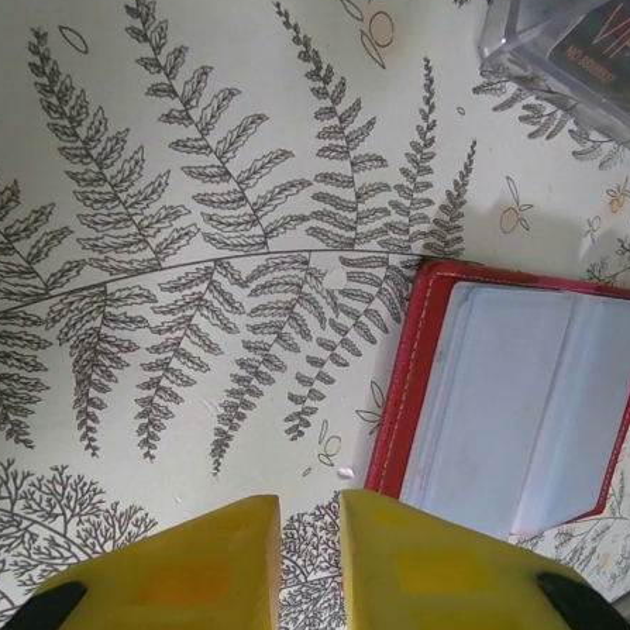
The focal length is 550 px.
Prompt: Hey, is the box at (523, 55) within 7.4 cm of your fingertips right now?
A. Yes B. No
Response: B. No

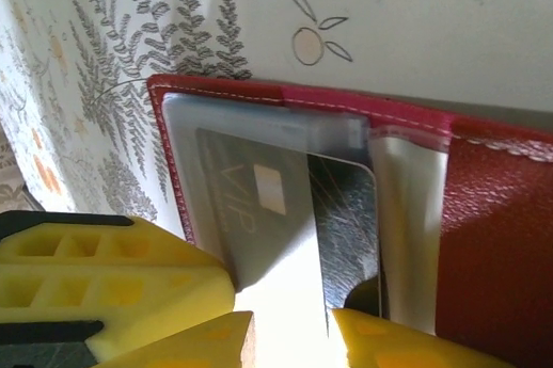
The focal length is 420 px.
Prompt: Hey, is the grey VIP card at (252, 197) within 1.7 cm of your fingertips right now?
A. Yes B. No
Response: B. No

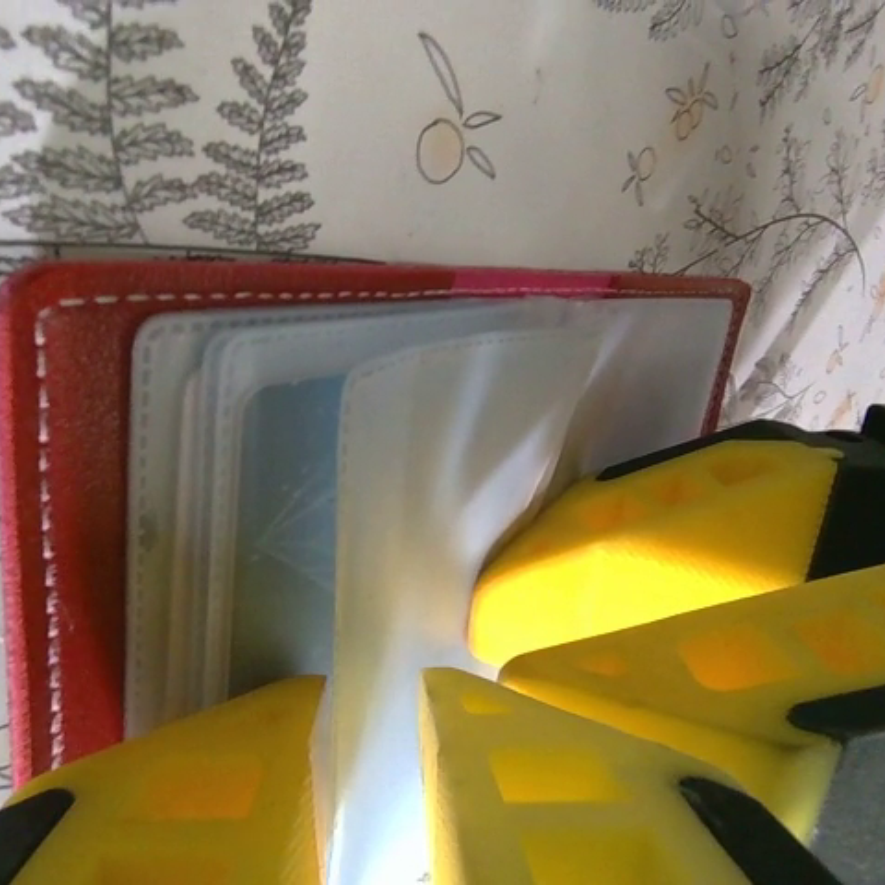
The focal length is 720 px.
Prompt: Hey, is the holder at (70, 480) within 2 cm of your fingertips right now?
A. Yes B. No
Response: B. No

